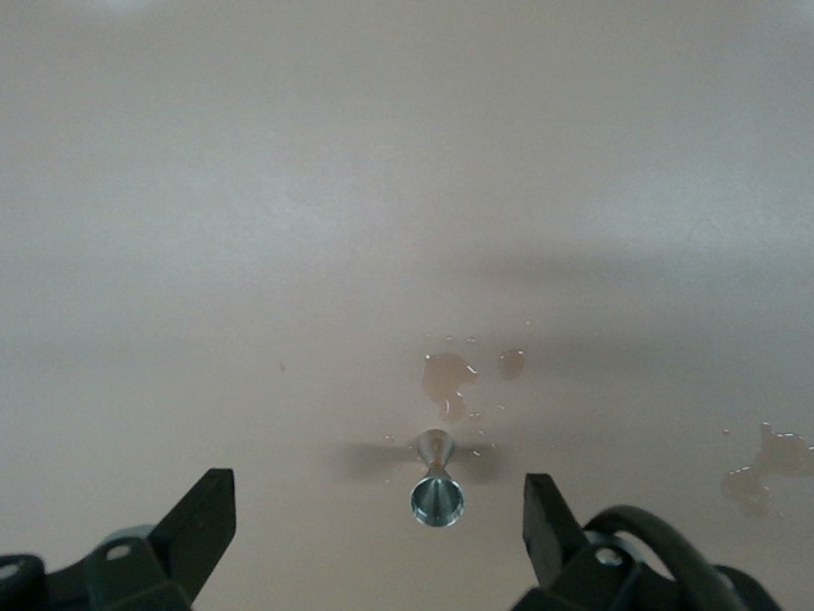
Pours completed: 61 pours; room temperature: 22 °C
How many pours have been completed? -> 61 pours have been completed.
By how much should the gripper move forward to bring its tips level with the jigger at pixel (436,481)? -> 27.4 cm.
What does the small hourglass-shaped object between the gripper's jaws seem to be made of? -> Shiny metal
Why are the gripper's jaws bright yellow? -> The gripper's jaws aren't yellow; they are black.
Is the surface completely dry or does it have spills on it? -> It is partly wet, with small puddles and drops of liquid on it.
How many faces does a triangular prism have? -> Five faces
gripper to the jigger at pixel (436,481): go left or go right? -> Right.
